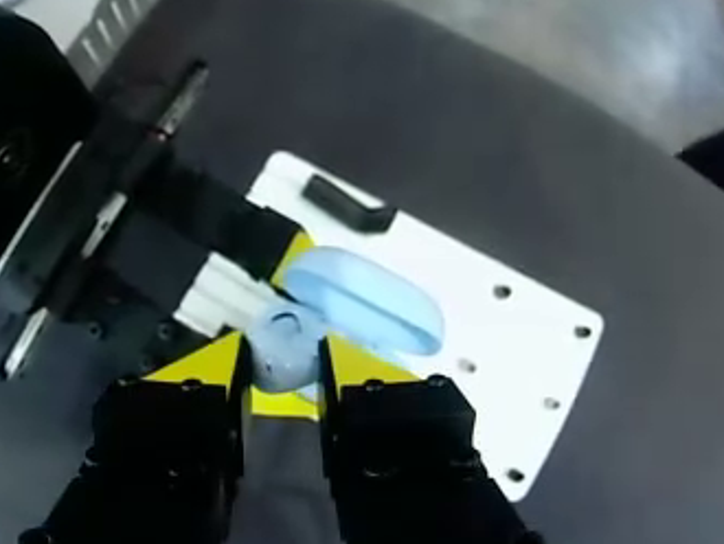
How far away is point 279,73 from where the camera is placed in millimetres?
341

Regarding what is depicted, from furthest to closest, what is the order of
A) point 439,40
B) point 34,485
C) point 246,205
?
1. point 439,40
2. point 34,485
3. point 246,205

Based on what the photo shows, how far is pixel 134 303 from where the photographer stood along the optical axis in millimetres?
136

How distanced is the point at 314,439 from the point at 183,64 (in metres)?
0.31

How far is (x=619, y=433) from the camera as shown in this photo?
33.3cm

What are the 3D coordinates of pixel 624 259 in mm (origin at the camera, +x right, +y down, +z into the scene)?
(223, 1, 353)

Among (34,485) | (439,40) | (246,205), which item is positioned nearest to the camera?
(246,205)

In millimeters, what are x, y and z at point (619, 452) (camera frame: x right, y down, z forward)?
(219, 164, 331)

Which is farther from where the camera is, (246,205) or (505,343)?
(505,343)

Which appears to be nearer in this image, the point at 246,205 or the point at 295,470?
the point at 246,205

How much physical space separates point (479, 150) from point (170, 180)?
0.27 metres

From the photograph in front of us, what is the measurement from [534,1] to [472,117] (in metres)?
1.22

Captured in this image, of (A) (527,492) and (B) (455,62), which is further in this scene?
(B) (455,62)

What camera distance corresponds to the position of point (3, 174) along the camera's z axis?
10.1 cm

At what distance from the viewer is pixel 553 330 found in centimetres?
33.3

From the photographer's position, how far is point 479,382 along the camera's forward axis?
0.32m

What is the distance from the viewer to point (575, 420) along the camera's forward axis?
0.33 m

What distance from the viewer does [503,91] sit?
362 mm

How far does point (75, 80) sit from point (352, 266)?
9.9 cm

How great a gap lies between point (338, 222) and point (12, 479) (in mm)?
343

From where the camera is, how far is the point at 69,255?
0.13 m

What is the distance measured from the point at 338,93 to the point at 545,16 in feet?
4.08

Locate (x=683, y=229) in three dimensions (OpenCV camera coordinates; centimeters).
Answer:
(30.5, -2.1, 36.3)
